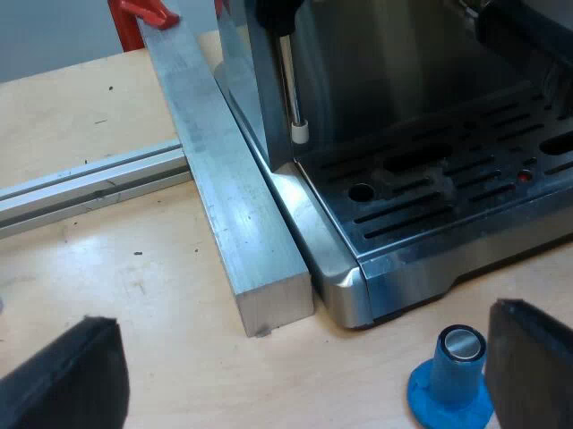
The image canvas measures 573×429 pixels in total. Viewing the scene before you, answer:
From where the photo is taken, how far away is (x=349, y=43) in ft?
1.225

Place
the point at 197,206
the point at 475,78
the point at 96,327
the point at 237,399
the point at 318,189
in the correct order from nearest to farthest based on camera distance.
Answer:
the point at 96,327
the point at 237,399
the point at 318,189
the point at 475,78
the point at 197,206

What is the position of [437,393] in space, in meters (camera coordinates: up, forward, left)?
(-0.096, 0.315, -0.083)

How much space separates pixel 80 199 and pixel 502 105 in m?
0.366

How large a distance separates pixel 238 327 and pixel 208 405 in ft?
0.195

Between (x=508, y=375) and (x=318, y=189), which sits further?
(x=318, y=189)

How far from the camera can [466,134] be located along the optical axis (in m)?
0.424

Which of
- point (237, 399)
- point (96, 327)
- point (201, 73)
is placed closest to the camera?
point (96, 327)

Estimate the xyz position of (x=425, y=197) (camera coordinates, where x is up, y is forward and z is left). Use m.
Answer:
(0.021, 0.382, -0.093)

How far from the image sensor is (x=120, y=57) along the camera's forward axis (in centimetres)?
67.8

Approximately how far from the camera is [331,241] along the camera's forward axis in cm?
36.6

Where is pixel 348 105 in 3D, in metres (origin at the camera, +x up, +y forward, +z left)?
(0.092, 0.409, -0.041)

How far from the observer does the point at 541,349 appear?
0.096 m

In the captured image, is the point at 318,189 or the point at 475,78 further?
the point at 475,78

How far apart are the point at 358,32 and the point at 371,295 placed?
17.8 centimetres

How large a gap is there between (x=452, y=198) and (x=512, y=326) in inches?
11.16

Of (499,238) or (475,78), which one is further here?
(475,78)

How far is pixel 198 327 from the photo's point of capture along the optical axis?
0.393m

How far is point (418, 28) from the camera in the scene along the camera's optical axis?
38.7 centimetres

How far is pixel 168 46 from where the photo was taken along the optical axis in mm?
582

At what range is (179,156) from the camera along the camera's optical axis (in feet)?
1.585

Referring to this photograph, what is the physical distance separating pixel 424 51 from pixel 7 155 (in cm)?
42.0
